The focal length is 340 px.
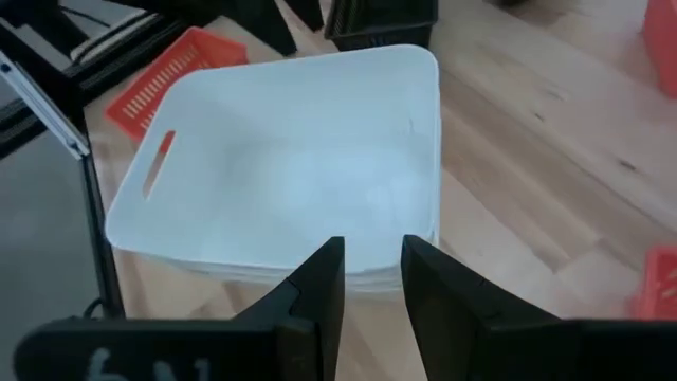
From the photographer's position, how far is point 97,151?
0.48m

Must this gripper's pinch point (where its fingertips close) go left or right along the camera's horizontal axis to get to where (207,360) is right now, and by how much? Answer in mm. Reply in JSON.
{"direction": "left", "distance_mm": 24}

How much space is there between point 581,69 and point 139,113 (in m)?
0.48

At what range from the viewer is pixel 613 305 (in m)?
0.22

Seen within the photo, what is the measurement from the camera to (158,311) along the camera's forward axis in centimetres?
31.8

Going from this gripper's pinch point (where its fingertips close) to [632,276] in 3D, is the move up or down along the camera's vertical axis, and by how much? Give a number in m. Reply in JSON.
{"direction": "down", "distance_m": 0.038}

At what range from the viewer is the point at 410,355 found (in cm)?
24.4

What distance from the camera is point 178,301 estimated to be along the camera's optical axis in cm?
31.6

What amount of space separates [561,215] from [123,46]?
68.7 cm

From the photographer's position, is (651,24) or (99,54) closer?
(651,24)

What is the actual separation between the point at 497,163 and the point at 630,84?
134 millimetres

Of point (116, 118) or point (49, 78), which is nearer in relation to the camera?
point (116, 118)

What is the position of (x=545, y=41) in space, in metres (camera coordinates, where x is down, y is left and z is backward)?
(-0.151, -0.201, -0.337)

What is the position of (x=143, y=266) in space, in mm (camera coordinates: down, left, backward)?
(75, 205, -348)

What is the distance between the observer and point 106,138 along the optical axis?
48.9 cm

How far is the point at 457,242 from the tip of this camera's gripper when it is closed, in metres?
0.18

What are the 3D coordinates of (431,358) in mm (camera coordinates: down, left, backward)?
(39, -21, -80)

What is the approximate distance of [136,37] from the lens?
0.58m

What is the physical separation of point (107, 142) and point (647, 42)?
0.64 m

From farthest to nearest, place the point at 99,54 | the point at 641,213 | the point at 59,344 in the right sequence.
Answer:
the point at 99,54 > the point at 641,213 > the point at 59,344

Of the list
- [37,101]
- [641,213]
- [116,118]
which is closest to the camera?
[641,213]

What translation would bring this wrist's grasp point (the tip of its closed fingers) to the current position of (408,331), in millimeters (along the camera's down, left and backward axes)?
(84, -38, -143)

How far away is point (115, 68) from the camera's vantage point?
56.2 centimetres

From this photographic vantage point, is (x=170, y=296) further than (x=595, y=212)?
Yes

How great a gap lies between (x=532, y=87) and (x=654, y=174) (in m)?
0.12

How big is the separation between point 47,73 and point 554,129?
0.69m

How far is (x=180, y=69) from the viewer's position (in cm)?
44.1
